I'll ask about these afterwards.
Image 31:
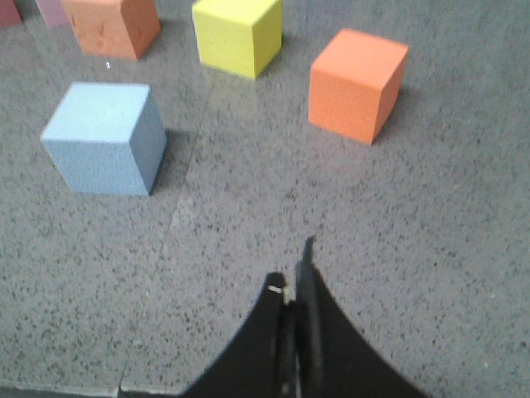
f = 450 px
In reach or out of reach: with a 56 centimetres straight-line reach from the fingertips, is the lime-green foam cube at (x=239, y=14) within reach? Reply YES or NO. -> YES
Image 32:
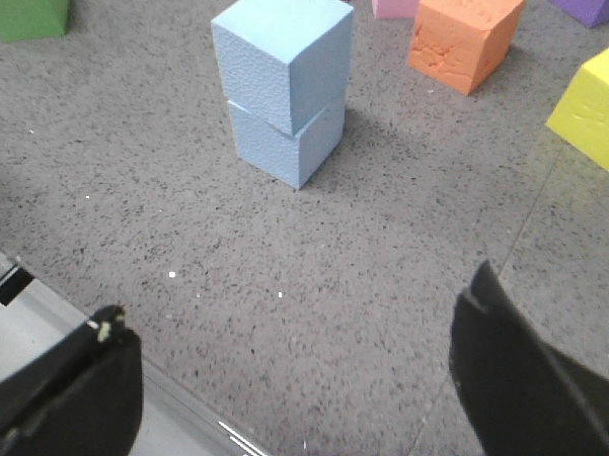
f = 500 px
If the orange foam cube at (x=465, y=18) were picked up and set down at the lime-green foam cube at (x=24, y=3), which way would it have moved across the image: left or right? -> Left
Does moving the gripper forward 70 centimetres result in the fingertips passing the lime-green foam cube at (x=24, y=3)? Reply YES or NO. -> YES
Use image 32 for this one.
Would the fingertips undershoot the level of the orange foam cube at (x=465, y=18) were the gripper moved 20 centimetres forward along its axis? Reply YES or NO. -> YES
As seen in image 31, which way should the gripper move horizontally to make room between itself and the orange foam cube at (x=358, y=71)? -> Left
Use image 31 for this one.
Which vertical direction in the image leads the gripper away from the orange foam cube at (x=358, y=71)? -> Down
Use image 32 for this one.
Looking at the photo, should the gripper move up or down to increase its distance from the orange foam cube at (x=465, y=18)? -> Down
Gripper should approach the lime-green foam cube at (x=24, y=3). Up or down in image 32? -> Up
